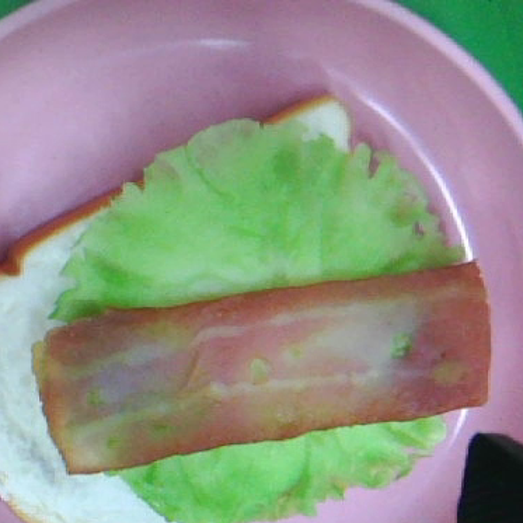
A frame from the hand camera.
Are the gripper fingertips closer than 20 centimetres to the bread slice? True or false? true
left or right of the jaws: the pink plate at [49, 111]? left
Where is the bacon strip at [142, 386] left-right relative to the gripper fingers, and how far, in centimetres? 1.1 to the left
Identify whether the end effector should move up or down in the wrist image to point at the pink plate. up
